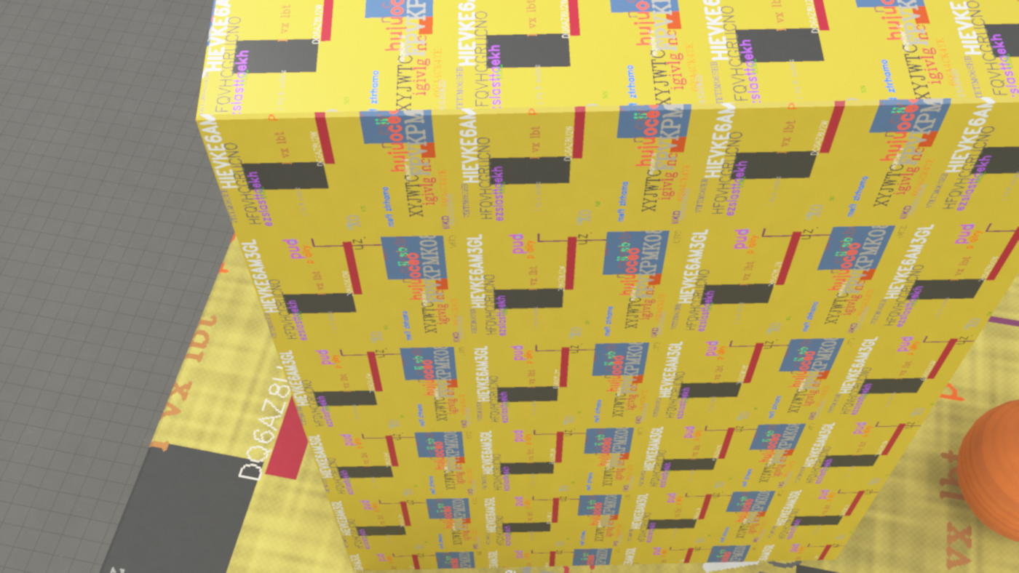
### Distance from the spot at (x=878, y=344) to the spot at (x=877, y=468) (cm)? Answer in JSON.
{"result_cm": 8.9}

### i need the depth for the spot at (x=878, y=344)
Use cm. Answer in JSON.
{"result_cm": 33.7}

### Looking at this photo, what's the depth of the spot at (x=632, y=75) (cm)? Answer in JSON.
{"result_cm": 25.5}

